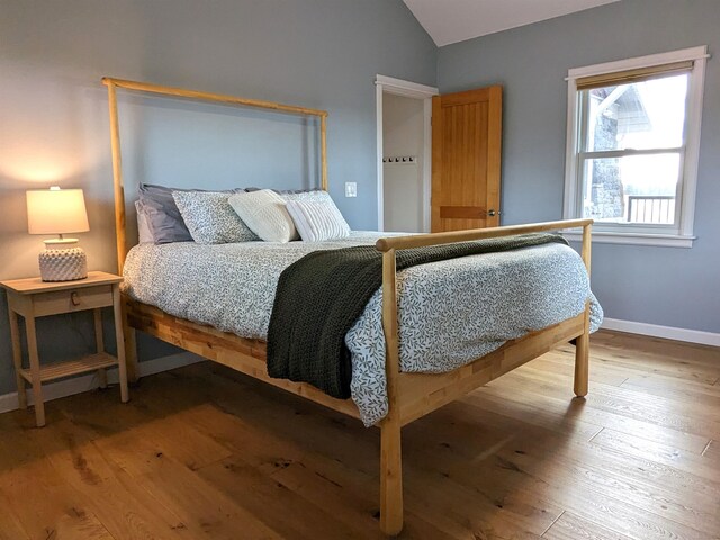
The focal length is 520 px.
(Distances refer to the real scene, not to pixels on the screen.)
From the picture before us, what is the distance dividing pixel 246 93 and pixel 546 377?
2.55 meters

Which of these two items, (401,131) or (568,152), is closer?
(568,152)

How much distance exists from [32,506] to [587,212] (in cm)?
393

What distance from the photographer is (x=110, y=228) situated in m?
2.87

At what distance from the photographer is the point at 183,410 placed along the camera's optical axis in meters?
2.58

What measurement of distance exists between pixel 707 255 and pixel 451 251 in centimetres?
259

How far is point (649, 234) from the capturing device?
371cm

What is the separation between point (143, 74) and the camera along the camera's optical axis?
9.54 ft

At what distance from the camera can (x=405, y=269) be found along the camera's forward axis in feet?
5.43

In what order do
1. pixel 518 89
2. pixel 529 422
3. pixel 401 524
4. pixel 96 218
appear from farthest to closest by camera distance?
1. pixel 518 89
2. pixel 96 218
3. pixel 529 422
4. pixel 401 524

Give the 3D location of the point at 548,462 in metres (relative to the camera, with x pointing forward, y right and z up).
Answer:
(2.01, 0.73, -0.75)

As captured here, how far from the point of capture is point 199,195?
2.82m

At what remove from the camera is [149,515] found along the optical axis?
5.58 ft

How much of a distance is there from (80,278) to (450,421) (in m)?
1.90

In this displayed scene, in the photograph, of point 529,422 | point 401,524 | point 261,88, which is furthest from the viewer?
point 261,88

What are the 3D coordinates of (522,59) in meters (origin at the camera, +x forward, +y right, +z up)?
(4.21, 1.32, 1.72)

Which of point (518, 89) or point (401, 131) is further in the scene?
point (401, 131)

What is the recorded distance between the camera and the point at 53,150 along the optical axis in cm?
263

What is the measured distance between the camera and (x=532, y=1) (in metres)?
3.92

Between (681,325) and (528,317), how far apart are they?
227cm

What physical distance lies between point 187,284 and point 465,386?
4.29 feet

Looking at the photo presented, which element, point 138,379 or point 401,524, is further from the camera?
point 138,379

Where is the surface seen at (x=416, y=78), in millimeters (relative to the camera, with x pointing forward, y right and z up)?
(4535, 498, 1682)
